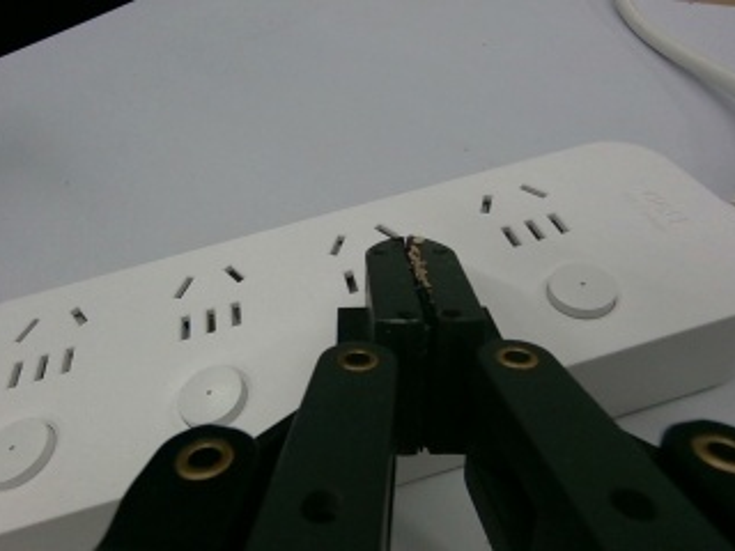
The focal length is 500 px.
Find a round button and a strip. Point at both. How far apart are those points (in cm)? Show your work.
Round button: pixel (579, 288), depth ~ 10.9 cm
Strip: pixel (221, 334), depth ~ 11.7 cm
Gap in the image plane ~ 8.1 cm
Depth gap = 11.7 - 10.9 = 0.8 cm
Straight-line distance = sqrt(gap in the image plane**2 + depth gap**2) = sqrt(8.1**2 + 0.8**2) = 8.1 cm
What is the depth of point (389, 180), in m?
0.206
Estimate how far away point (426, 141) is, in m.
0.224
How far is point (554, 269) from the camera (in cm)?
11.5
